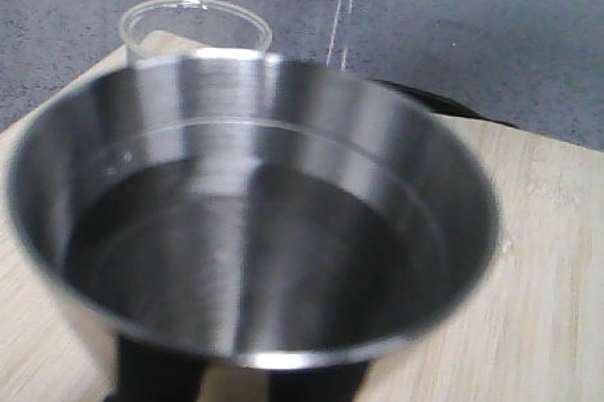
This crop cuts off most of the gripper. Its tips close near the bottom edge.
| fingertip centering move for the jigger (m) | right by 0.01 / up by 0.03 |
